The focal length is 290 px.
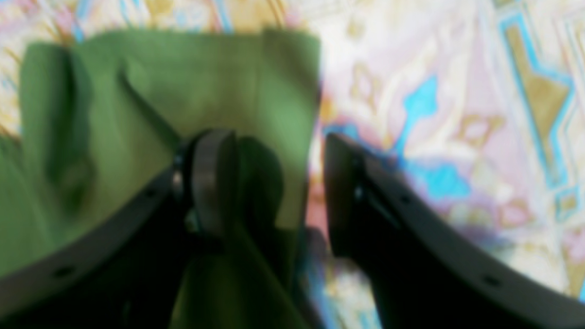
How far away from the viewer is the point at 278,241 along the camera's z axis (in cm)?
11.7

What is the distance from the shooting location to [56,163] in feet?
0.438

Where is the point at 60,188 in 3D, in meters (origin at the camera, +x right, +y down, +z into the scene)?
(-0.114, 0.012, 0.134)

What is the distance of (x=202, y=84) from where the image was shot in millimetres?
122

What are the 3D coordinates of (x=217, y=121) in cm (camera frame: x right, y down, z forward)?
(-3.2, -1.8, 12.2)

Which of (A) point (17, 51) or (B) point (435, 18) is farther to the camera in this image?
(A) point (17, 51)

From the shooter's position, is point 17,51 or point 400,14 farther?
point 17,51

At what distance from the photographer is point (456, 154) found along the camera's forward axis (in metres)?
0.115

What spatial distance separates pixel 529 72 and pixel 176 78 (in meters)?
0.135

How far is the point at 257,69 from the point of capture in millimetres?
117

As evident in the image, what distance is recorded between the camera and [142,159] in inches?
5.05

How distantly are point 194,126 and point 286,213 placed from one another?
5.4 cm

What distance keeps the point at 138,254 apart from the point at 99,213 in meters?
0.089

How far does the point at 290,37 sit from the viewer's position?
123 mm

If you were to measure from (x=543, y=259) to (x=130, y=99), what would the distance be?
17.8 cm

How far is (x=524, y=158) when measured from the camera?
111 mm

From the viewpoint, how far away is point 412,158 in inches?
4.63

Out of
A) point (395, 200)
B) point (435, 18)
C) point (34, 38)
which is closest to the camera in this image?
point (395, 200)

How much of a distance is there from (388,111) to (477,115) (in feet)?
0.103

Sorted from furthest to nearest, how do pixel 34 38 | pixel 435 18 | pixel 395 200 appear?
pixel 34 38, pixel 435 18, pixel 395 200

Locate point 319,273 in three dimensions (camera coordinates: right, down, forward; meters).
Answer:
(0.011, 0.046, 0.123)
